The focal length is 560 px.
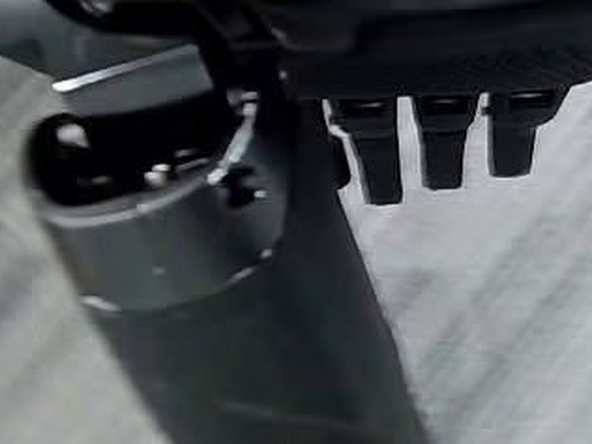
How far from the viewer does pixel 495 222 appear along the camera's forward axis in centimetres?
55.9

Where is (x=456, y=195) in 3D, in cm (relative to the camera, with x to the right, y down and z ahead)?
(16.8, -2.7, 57.3)

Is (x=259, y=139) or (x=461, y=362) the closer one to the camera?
(x=259, y=139)

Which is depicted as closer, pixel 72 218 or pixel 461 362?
pixel 72 218

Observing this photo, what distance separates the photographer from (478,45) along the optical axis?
0.062 meters

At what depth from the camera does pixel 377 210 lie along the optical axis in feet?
1.938

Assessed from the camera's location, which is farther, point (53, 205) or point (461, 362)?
point (461, 362)

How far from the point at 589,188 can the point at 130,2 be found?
574 mm

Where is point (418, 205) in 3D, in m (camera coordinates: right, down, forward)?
(0.129, -0.017, 0.581)

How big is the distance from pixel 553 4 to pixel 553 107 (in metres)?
0.046

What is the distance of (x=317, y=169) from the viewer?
82mm

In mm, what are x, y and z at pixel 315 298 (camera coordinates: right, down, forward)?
(3, 11, 83)

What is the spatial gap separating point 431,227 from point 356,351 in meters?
0.501

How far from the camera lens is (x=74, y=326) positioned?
643 mm

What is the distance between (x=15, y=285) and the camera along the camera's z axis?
66.7cm

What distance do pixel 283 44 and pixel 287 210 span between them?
22 mm

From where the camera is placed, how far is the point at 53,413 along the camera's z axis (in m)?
0.630

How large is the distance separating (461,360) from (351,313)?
1.625ft

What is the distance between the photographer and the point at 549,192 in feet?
1.809

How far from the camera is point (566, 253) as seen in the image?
536 mm

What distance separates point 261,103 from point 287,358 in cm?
3.6
